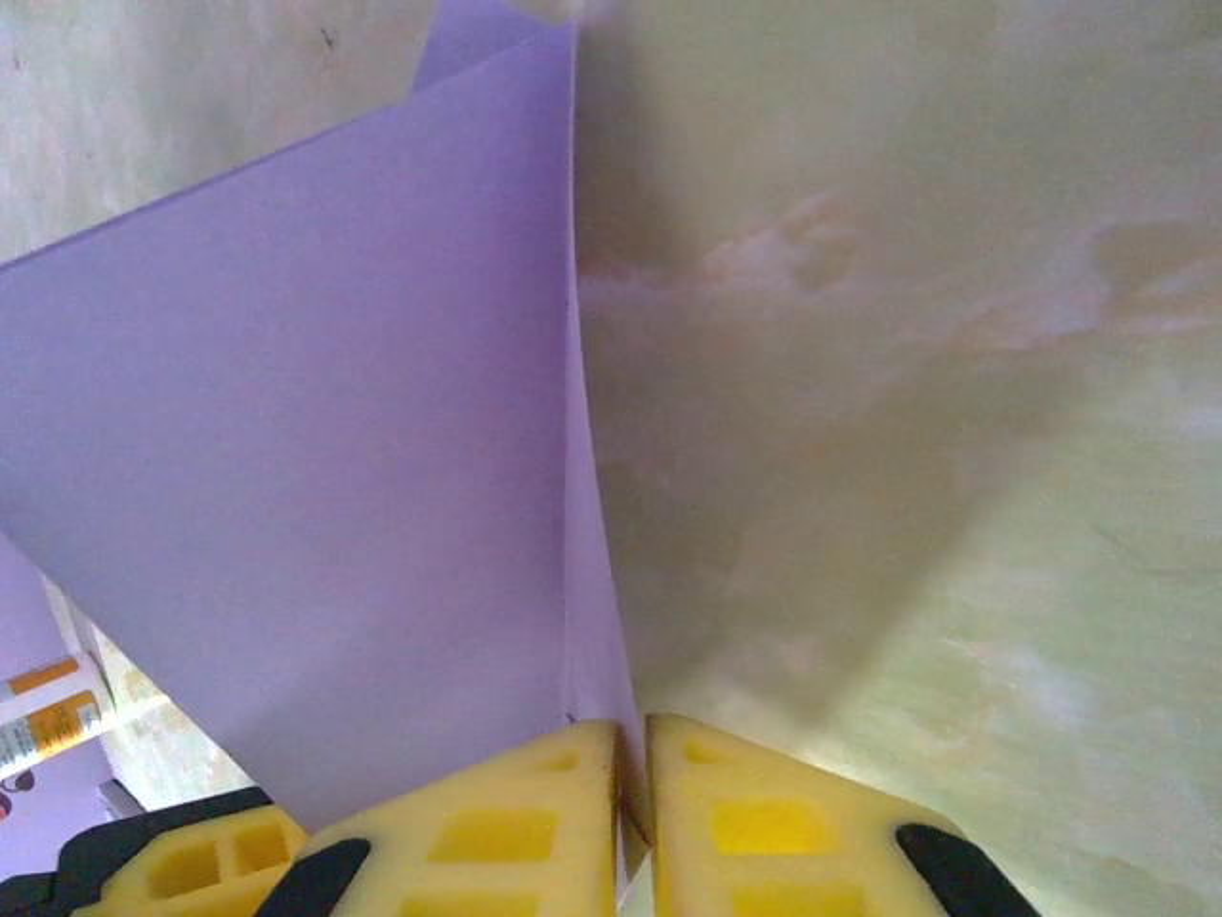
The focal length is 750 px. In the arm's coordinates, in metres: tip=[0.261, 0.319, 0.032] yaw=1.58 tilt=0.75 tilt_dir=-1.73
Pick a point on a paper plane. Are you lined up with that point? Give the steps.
Paper plane: at (325, 440)
Where the gripper would land, going straight down: (720, 681)
Error right in the picture ≈ -0.034 m
Error up in the picture ≈ 0.039 m
Picture right, in the arm's axes = (cos(yaw), sin(yaw)) = (cos(1.58), sin(1.58)) = (-0.009, 1.000)
Picture up, in the arm's axes = (-sin(yaw), cos(yaw)) = (-1.000, -0.009)
Move = error right × picture right + error up × picture up = -0.034 × (-0.009, 1.000) + 0.039 × (-1.000, -0.009) = (-0.039, -0.034) m
New position = tip + move = (0.261, 0.319) + (-0.039, -0.034) = (0.222, 0.285) m
Distance to move = √((-0.039)² + (-0.034)²) = 0.052 m
Lined up (within 0.02 m)? 0.052 ≥ 0.02, so no
